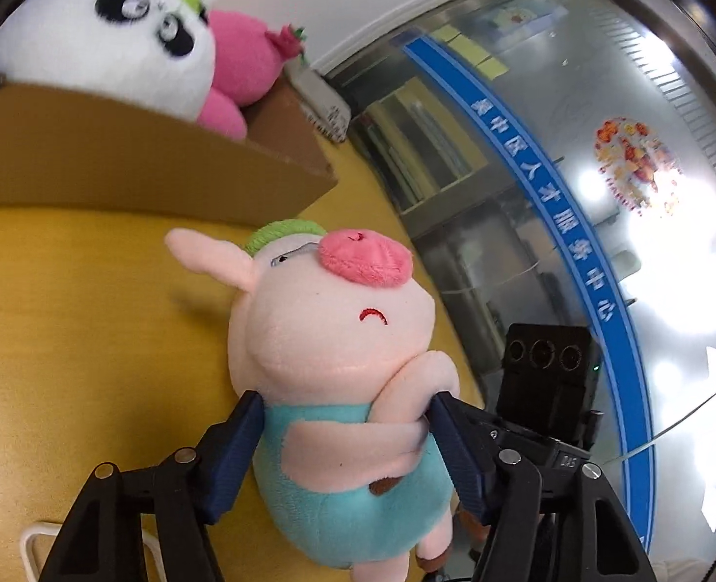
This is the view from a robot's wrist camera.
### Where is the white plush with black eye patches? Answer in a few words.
In the cardboard box

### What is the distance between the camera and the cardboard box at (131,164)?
0.121 metres.

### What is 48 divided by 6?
48 divided by 6 is 8.

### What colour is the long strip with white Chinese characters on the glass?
The strip is blue.

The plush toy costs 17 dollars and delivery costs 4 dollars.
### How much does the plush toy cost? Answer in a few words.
17 dollars

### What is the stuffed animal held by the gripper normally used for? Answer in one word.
Playing

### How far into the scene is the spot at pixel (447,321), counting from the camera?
0.732 metres.

